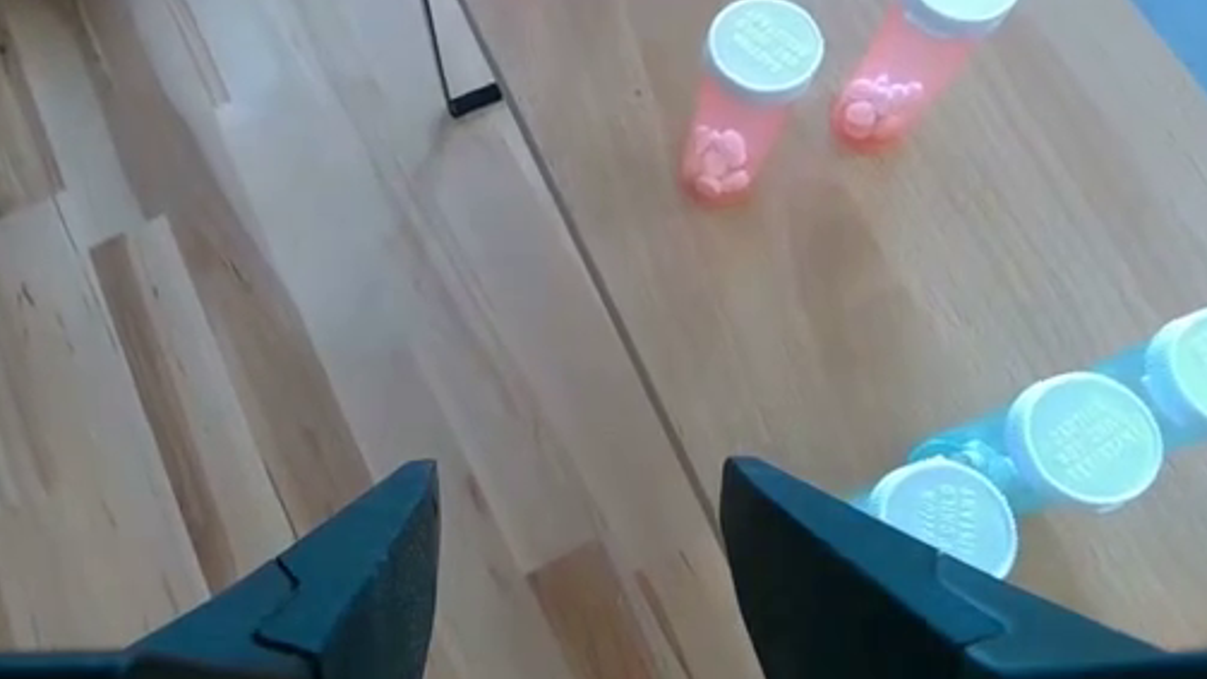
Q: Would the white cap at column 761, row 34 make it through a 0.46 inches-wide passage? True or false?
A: False.
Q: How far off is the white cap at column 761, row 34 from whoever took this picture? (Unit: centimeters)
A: ~18.9 centimeters.
